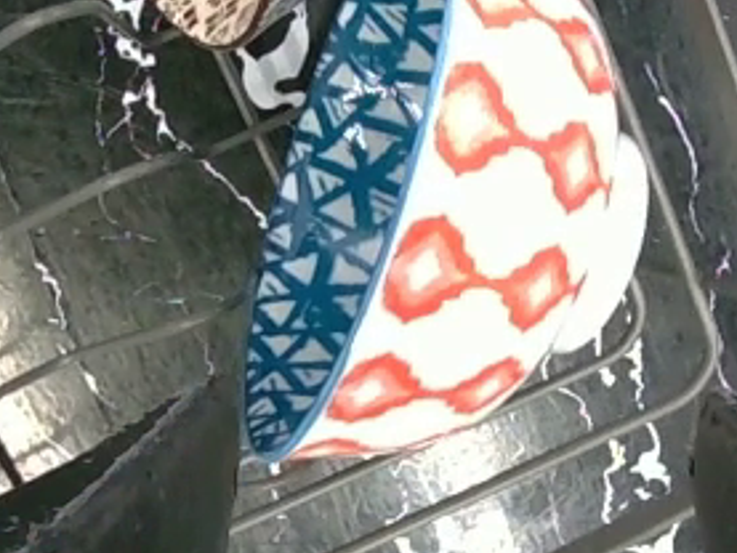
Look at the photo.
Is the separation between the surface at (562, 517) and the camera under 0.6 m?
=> yes
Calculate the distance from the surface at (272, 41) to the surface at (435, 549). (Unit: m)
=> 0.153
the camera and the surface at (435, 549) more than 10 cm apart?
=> yes
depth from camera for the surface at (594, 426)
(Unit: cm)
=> 30.6
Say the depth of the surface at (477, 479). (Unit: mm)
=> 305
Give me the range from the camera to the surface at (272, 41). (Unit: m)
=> 0.283
